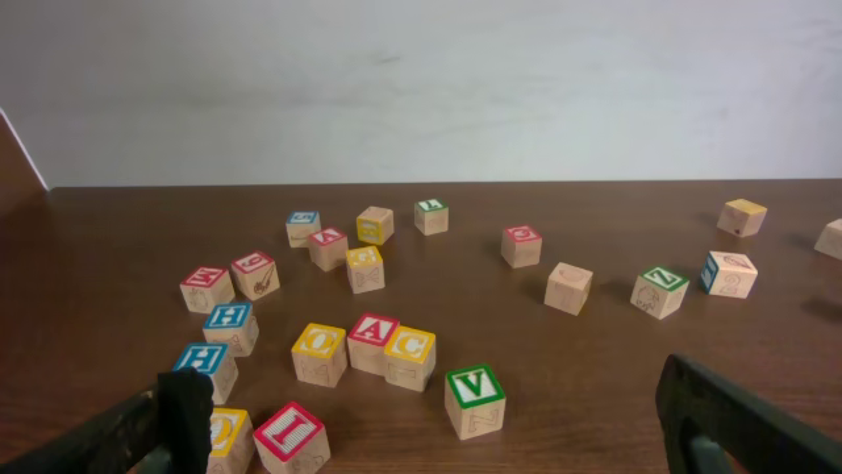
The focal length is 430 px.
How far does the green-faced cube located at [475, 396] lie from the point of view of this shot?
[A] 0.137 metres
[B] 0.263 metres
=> [B]
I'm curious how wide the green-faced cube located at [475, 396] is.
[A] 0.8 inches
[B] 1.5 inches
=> [B]
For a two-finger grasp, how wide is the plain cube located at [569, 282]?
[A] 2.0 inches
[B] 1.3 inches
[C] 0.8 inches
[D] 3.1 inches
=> [B]
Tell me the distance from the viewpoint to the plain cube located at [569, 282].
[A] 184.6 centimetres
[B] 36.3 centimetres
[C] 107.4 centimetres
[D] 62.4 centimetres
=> [B]
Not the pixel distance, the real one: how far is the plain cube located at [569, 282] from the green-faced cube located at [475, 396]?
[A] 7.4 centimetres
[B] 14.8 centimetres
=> [B]
